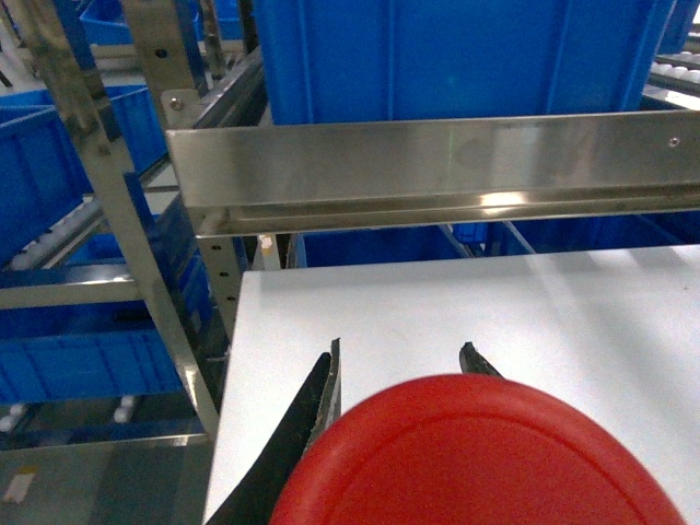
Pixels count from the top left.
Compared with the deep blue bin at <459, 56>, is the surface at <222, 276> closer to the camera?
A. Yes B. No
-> B. No
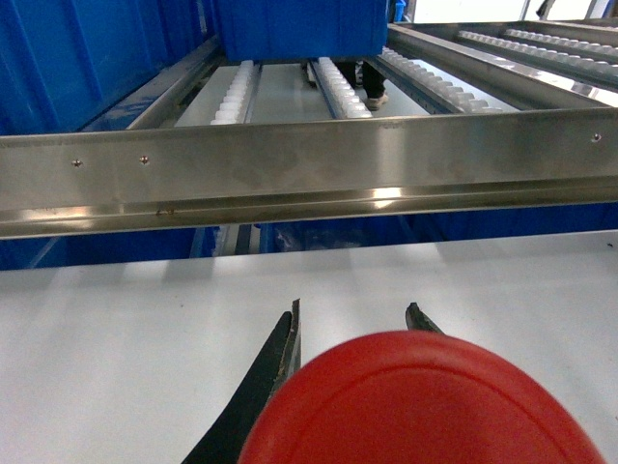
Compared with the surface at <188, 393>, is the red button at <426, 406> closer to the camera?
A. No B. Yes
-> B. Yes
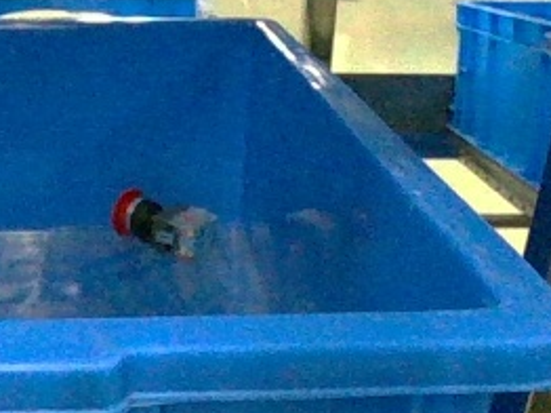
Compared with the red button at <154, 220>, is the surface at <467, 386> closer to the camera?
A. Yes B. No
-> A. Yes
